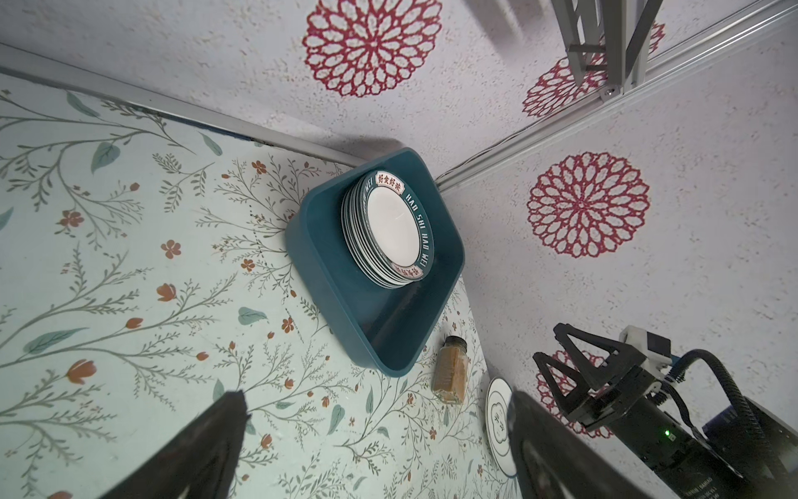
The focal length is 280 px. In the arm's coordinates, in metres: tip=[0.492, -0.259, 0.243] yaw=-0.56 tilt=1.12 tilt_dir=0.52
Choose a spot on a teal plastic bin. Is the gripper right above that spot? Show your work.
Teal plastic bin: at (380, 321)
Spot straight below the gripper: (183, 399)
Gap right in the image ≈ 0.247 m
Gap up in the image ≈ 0.101 m
Image right, in the arm's axes = (cos(yaw), sin(yaw)) = (cos(-0.56), sin(-0.56)) = (0.847, -0.531)
Image up, in the arm's axes = (-sin(yaw), cos(yaw)) = (0.531, 0.847)
Move = gap right × image right + gap up × image up = 0.247 × (0.847, -0.531) + 0.101 × (0.531, 0.847) = (0.263, -0.046) m
Target = tip + move = (0.492, -0.259) + (0.263, -0.046) = (0.755, -0.305) m
Distance to move = √(0.263² + (-0.046)²) = 0.267 m
Lined up (within 0.02 m)? 0.267 ≥ 0.02, so no
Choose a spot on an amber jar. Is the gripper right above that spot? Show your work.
Amber jar: at (450, 378)
Spot straight below the gripper: (183, 399)
Gap right in the image ≈ 0.390 m
Gap up in the image ≈ 0.024 m
Image right, in the arm's axes = (cos(yaw), sin(yaw)) = (cos(-0.56), sin(-0.56)) = (0.847, -0.531)
Image up, in the arm's axes = (-sin(yaw), cos(yaw)) = (0.531, 0.847)
Move = gap right × image right + gap up × image up = 0.390 × (0.847, -0.531) + 0.024 × (0.531, 0.847) = (0.343, -0.187) m
Target = tip + move = (0.492, -0.259) + (0.343, -0.187) = (0.835, -0.446) m
Distance to move = √(0.343² + (-0.187)²) = 0.391 m
Lined up (within 0.02 m)? 0.391 ≥ 0.02, so no
